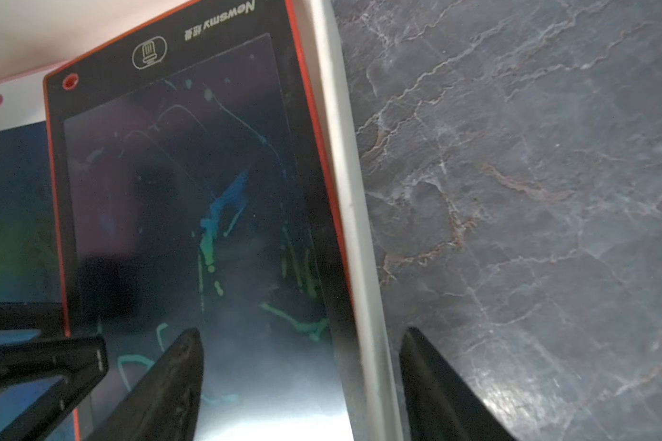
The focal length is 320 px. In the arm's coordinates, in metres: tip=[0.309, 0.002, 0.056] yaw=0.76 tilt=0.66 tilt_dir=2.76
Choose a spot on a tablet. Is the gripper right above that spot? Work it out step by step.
Tablet: at (197, 213)
Where the gripper would land: (328, 324)
Gap right in the image ≈ -0.059 m
Gap up in the image ≈ 0.040 m
Image right, in the arm's axes = (cos(yaw), sin(yaw)) = (cos(0.76), sin(0.76)) = (0.725, 0.689)
Image up, in the arm's axes = (-sin(yaw), cos(yaw)) = (-0.689, 0.725)
Move = gap right × image right + gap up × image up = -0.059 × (0.725, 0.689) + 0.040 × (-0.689, 0.725) = (-0.070, -0.012) m
Goal = tip + move = (0.309, 0.002) + (-0.070, -0.012) = (0.239, -0.010) m
Distance to move = √((-0.070)² + (-0.012)²) = 0.071 m
Lined up (within 0.02 m)? 0.071 ≥ 0.02, so no
